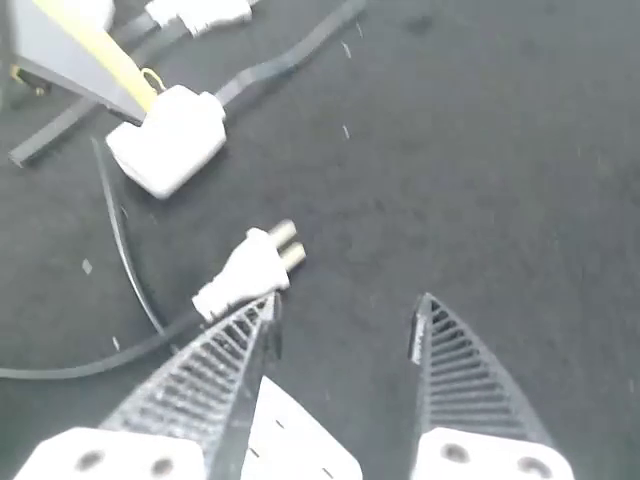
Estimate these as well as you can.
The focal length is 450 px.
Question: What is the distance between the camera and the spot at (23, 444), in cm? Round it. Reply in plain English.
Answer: The depth is 16cm.

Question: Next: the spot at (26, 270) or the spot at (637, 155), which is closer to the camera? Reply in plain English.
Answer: The spot at (26, 270) sits closer.

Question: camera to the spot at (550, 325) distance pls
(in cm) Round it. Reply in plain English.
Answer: Maybe 19cm.

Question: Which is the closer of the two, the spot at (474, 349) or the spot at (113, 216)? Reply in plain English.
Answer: Closer: the spot at (474, 349)

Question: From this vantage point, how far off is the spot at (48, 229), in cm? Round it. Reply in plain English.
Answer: Somewhere near 20cm.

